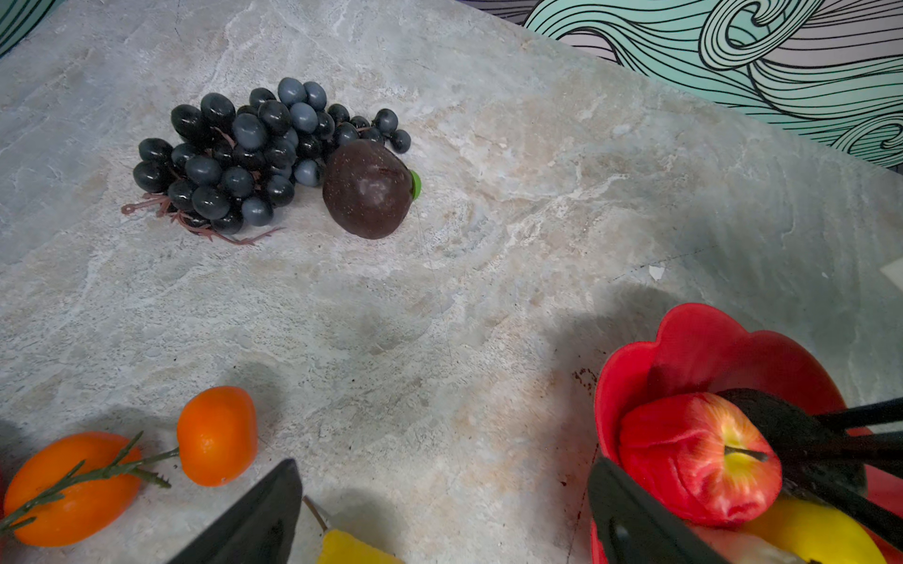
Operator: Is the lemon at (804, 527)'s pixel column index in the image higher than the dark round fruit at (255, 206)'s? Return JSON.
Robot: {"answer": "yes"}
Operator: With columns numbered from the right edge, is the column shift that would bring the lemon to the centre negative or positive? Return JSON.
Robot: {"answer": "positive"}
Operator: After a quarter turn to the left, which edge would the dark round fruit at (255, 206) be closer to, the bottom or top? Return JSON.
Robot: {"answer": "bottom"}
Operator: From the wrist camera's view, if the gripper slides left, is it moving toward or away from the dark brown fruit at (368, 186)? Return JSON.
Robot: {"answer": "toward"}
